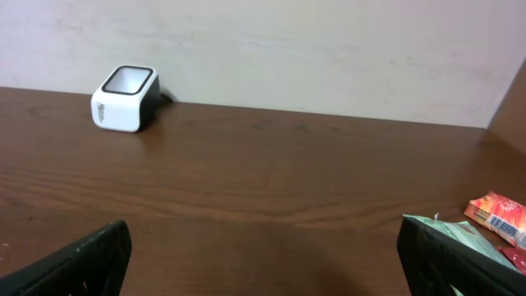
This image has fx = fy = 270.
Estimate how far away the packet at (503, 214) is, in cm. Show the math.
True size ≈ 4.9 cm
Opposite edges: (493, 231), (513, 200)
Size in the image = √((513 - 493)² + (231 - 200)²) = 37 px
Distance = focal length × true size / size in the image = 270 × 4.9 / 37 = 35.8 cm
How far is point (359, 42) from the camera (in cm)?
54.7
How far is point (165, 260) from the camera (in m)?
0.270
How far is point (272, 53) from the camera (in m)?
0.562
